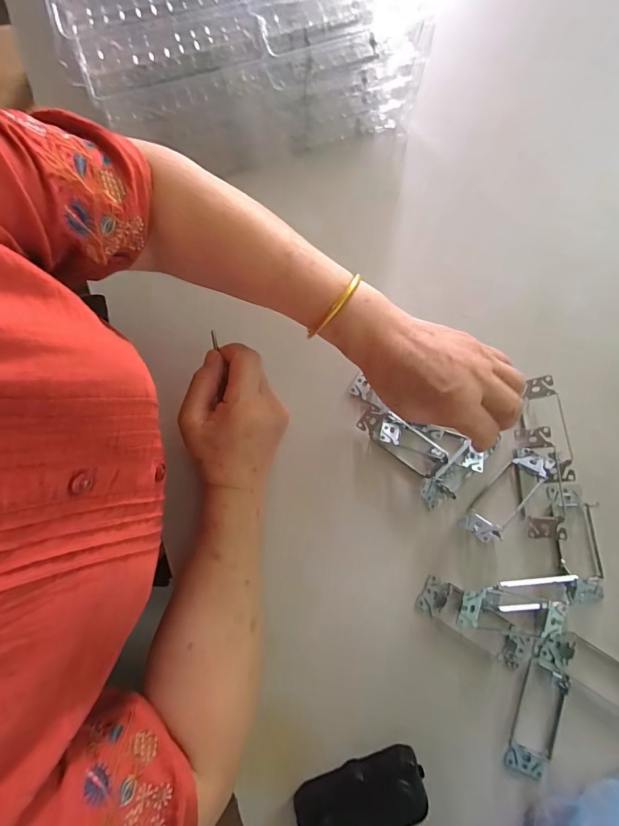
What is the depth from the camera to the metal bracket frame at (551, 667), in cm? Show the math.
Edge pixels: (558, 636), (522, 776)
Physical size across the view ≈ 12.9 cm
Size in pixels = √((558 − 522)² + (776 − 636)²) = 145 px
Focal length ≈ 380 px
Depth = focal length × physical size / size in pixels = 380 × 12.9 / 145 = 33.8 cm
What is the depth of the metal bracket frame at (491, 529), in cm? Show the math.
Edge pixels: (538, 454), (474, 536)
Physical size across the view ≈ 10.2 cm
Size in pixels = √((538 − 474)² + (536 − 454)²) = 104 px
Depth = focal length × physical size / size in pixels = 380 × 10.2 / 104 = 37.3 cm
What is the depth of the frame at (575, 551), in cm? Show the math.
Edge pixels: (564, 484), (588, 602)
Physical size across the view ≈ 11.5 cm
Size in pixels = √((588 − 564)² + (602 − 484)²) = 120 px
Depth = focal length × physical size / size in pixels = 380 × 11.5 / 120 = 36.4 cm
